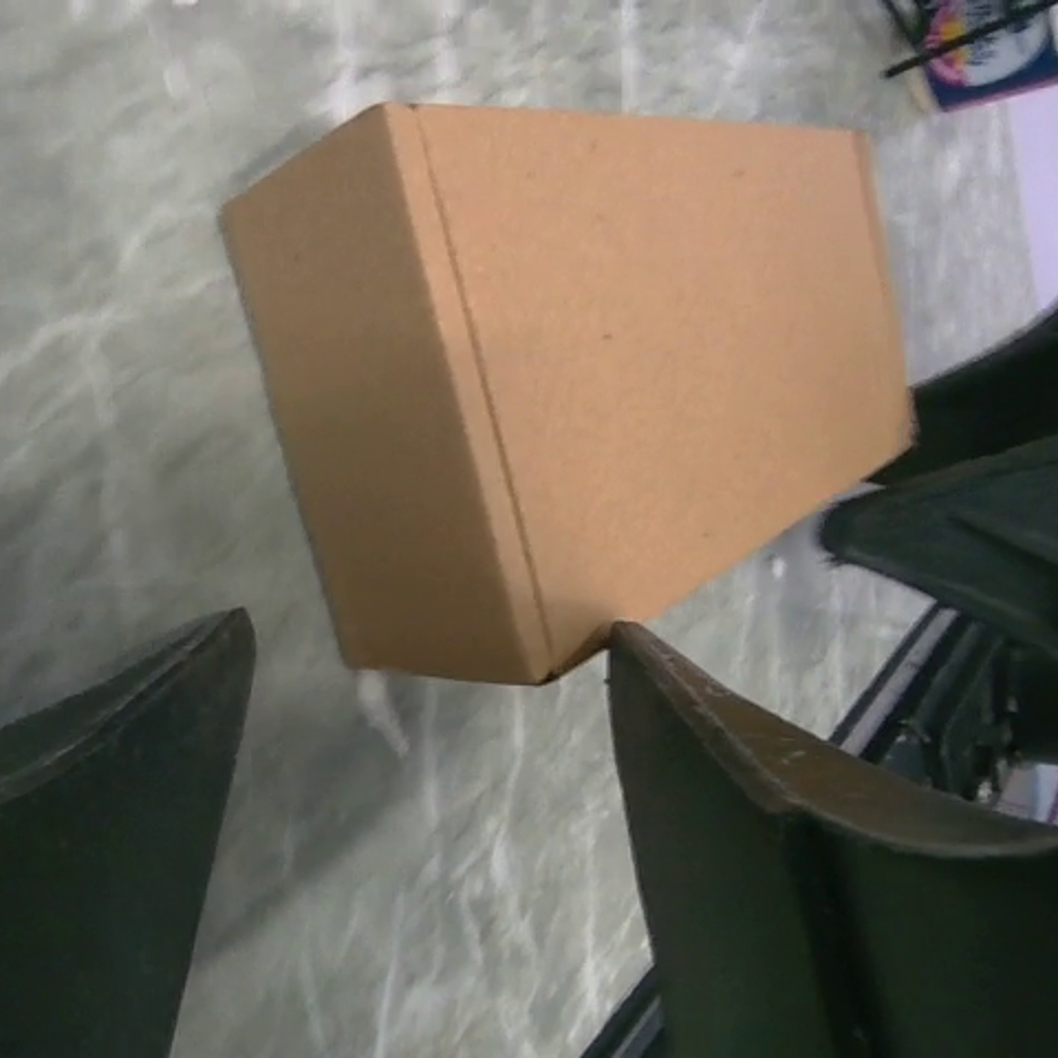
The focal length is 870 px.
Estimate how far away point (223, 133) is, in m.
0.161
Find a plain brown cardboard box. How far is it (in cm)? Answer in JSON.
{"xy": [578, 351], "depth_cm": 15.0}
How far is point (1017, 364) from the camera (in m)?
0.282
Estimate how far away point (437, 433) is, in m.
0.138
